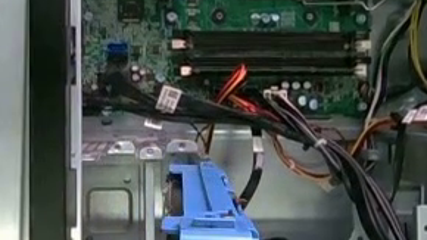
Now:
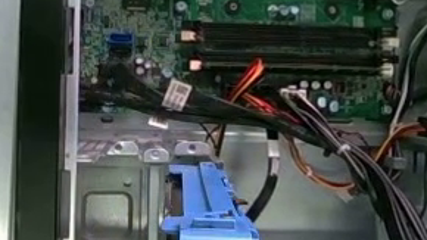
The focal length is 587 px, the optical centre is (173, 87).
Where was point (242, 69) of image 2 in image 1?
[228, 73]
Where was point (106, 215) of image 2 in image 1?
[109, 209]
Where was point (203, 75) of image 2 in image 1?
[193, 80]
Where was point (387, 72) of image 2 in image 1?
[361, 72]
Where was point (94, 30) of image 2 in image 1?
[93, 41]
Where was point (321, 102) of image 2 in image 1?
[302, 100]
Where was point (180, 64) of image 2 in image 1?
[172, 69]
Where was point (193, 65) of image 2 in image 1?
[184, 71]
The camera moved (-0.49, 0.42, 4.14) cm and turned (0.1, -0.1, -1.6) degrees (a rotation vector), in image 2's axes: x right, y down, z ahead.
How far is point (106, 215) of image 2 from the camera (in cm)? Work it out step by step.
Same point in image 1: (109, 209)
Lens distortion: small
Corrected for the turn = (109, 209) rotated by (-0.1, 0.1, 1.6) degrees = (107, 208)
Parallax in y = 208 - 215 = -7 px, too small to triangulate
Estimated depth ≈ 43.3 cm
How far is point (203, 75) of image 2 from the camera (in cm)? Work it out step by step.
Same point in image 1: (193, 80)
Lens distortion: small
Corrected for the turn = (193, 80) rotated by (-0.1, 0.1, 1.6) degrees = (194, 82)
Parallax in x = 194 - 203 = -9 px, too small to triangulate
Estimated depth ≈ 42.2 cm
